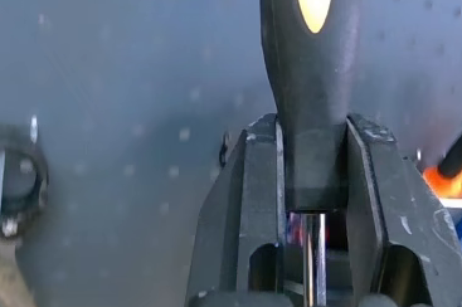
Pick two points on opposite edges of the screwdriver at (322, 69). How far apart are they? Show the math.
Physical size ≈ 2.1 cm
Endpoints: (267, 71), (354, 69)
Size in pixels = √((354 - 267)² + (71 - 69)²) = 87 px
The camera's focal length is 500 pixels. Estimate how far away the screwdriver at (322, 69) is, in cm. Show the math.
Distance from the camera = focal length × physical size / size in pixels = 500 × 2.1 / 87 = 12.1 cm
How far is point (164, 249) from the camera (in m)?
0.299
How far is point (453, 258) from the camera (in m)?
0.080
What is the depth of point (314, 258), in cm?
11.6
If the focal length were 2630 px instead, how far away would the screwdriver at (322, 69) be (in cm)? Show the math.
Distance from the camera = focal length × physical size / size in pixels = 2630 × 2.1 / 87 = 63.5 cm
